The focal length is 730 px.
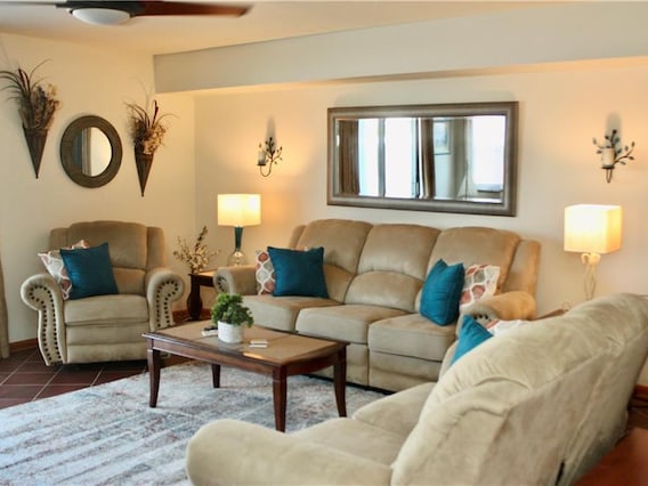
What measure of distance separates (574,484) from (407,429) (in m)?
0.82

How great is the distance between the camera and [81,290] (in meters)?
5.31

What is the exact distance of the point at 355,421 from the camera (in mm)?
2804

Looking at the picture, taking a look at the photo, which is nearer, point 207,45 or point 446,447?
point 446,447

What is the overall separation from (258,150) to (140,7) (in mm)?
3001

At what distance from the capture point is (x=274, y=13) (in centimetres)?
474

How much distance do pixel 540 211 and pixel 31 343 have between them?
4.04 m

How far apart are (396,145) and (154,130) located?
2.32m

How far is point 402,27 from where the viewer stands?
5.14 meters

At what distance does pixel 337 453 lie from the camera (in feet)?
6.79

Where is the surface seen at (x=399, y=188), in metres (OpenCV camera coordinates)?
(0.59, -0.42, 5.70)

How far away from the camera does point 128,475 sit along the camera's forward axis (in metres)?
3.37

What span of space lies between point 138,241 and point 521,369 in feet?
15.4

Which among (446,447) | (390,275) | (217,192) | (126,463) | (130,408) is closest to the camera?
(446,447)

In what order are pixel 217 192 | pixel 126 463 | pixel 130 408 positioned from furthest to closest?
pixel 217 192, pixel 130 408, pixel 126 463

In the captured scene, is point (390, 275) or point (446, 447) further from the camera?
point (390, 275)

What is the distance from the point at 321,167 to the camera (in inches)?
244

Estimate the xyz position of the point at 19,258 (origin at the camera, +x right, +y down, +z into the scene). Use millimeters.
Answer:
(-2404, 122, 5777)

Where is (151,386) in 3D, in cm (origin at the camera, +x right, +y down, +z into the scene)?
(-103, 85, 434)

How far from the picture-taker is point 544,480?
6.83 ft

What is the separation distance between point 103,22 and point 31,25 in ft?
5.80

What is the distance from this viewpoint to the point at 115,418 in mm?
4150

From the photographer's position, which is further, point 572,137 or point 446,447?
point 572,137
